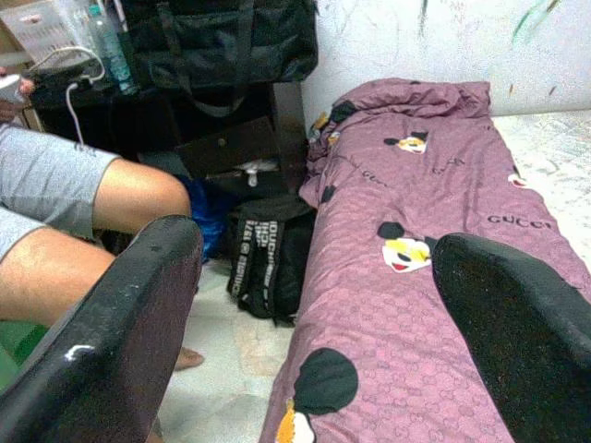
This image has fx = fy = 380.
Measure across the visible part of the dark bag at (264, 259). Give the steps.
True size ≈ 35.9 cm
Edges: (255, 315), (276, 197)
Apparent size = √((276 - 255)² + (315 - 197)²) = 120 px
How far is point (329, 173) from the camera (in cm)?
102.8
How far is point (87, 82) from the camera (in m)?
1.019
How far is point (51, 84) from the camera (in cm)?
103.2
